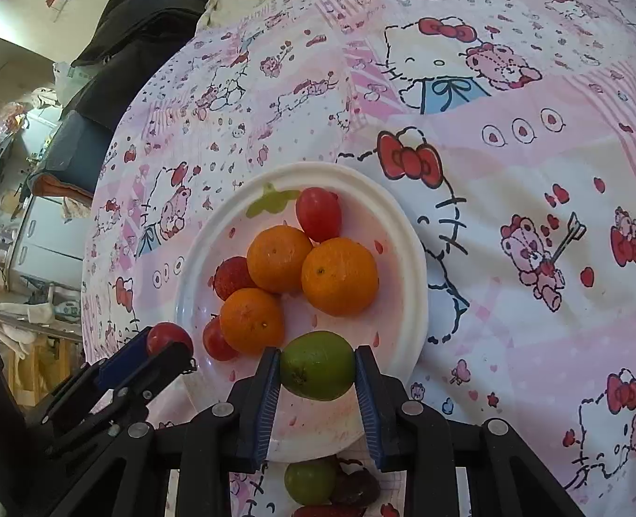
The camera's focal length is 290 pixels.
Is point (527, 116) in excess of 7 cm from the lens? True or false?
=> True.
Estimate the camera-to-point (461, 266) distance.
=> 13.7 cm.
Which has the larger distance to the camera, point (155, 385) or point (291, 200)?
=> Point (291, 200).
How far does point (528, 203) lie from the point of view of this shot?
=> 11.8 cm.
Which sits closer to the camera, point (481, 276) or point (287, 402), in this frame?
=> Point (481, 276).
